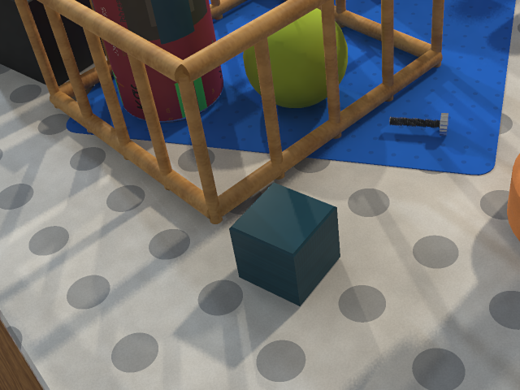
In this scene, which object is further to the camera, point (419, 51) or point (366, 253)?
point (419, 51)

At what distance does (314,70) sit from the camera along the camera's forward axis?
0.474 meters

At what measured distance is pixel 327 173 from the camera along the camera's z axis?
1.524ft

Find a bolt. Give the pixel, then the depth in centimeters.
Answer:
(422, 123), 47.5 centimeters

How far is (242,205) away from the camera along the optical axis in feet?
1.483

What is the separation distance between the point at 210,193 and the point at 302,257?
3.10 inches

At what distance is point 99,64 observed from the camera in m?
0.446

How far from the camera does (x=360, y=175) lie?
0.459m

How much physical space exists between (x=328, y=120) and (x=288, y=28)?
0.207 feet

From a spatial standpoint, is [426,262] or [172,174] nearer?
[426,262]

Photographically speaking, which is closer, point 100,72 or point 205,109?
point 100,72

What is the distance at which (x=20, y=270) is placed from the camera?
43.5cm

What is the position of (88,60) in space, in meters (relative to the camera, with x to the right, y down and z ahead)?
(-0.133, -0.104, 0.585)

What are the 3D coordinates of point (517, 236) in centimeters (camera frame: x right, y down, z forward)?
(13.7, 2.2, 40.2)

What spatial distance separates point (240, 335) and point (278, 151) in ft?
0.394

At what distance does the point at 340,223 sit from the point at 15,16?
285 millimetres

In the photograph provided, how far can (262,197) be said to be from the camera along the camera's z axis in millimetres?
397

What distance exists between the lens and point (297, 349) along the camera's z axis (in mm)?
372
